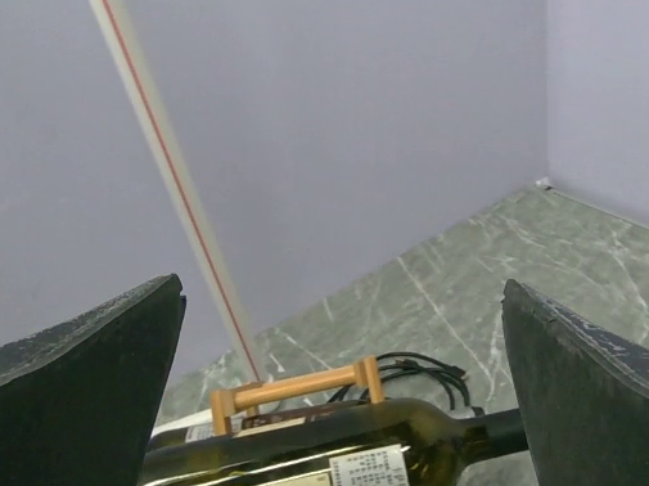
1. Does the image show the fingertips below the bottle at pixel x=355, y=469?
No.
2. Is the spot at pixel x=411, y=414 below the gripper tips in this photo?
Yes.
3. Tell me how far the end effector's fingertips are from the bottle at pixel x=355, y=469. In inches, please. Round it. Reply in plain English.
The bottle at pixel x=355, y=469 is located 9 in from the end effector's fingertips.
